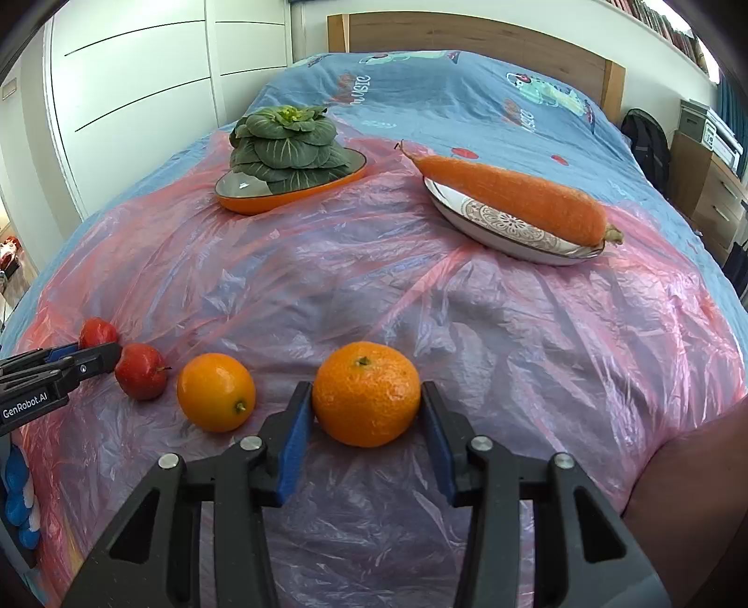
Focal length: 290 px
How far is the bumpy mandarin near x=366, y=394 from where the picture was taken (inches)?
3.9 in
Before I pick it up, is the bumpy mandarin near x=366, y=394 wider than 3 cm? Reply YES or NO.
YES
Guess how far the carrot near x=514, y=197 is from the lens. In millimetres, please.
205 mm
